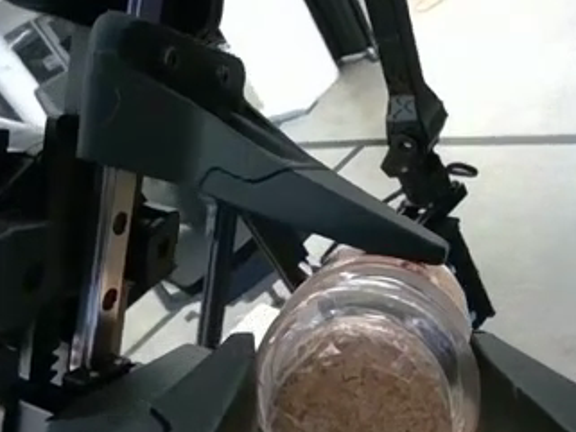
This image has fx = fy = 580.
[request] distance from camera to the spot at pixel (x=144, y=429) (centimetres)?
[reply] 6.7 cm
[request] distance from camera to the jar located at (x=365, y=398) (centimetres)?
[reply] 8.9 cm
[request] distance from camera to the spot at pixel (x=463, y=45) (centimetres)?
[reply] 389.6 cm
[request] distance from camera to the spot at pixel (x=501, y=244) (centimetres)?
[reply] 203.1 cm
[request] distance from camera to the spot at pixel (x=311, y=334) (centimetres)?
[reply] 9.3 cm
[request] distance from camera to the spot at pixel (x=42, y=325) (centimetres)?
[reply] 14.0 cm
